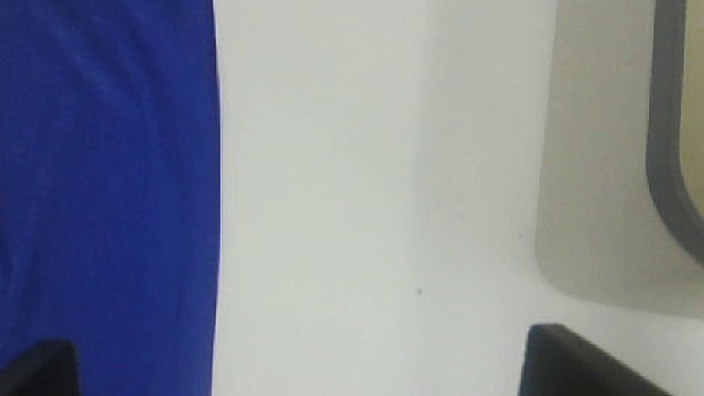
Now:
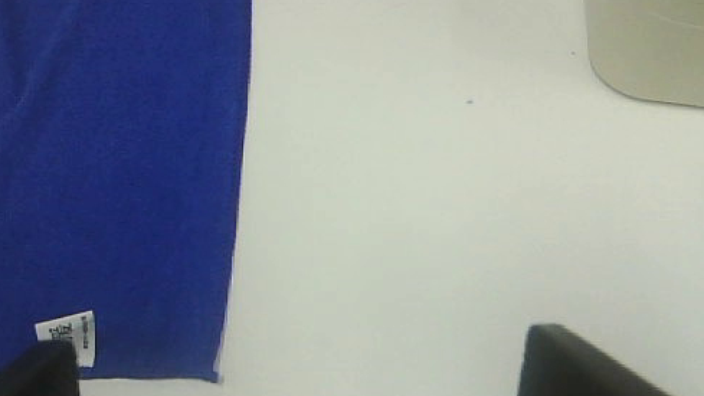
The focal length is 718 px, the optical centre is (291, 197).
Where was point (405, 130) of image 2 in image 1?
[359, 322]
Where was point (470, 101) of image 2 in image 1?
[420, 289]
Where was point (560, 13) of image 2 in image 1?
[517, 184]
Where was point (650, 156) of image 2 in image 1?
hidden
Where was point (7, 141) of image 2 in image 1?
[3, 335]
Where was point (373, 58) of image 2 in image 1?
[336, 235]
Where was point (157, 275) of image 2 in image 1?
out of view
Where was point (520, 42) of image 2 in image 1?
[474, 219]
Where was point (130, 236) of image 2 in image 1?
out of view
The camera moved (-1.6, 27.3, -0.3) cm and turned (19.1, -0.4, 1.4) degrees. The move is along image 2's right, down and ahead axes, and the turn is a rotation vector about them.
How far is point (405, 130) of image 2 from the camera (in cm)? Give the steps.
Match in image 1: (359, 322)
Lens distortion: small
With the camera's turn undone = (359, 322) rotated by (-19.1, 0.4, -1.4) degrees = (380, 593)
Shift in y = 593 − 130 = 463 px
Pixels from centre = 593 − 197 = 396 px
Depth = (focal length × move down − pixels from centre × move ahead) / shift = (718 × 27.3 − 396 × (-0.3)) / 463 = (19601.4 − (-118.8)) / 463 = 19720.2 / 463 = 42.6 cm
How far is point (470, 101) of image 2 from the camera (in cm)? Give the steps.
Match in image 1: (420, 289)
Lens distortion: small
With the camera's turn undone = (420, 289) rotated by (-19.1, 0.4, -1.4) degrees = (445, 550)
Shift in y = 550 − 101 = 449 px
Pixels from centre = 550 − 197 = 353 px
Depth = (focal length × move down − pixels from centre × move ahead) / shift = (718 × 27.3 − 353 × (-0.3)) / 449 = (19601.4 − (-105.9)) / 449 = 19707.3 / 449 = 43.9 cm
